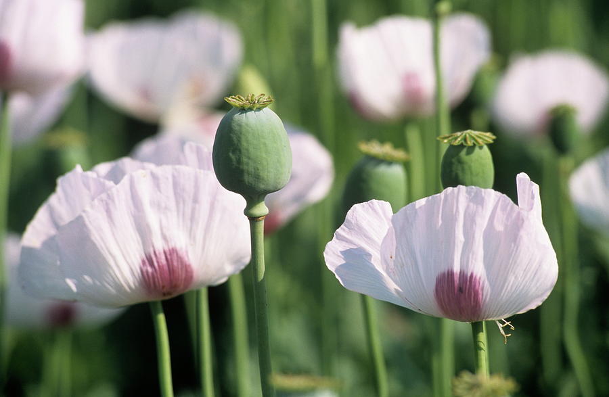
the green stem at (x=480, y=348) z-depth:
50.3 cm
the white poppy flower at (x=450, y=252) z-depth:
50.6 cm
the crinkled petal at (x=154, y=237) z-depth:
54.3 cm
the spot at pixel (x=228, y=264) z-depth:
55.9 cm
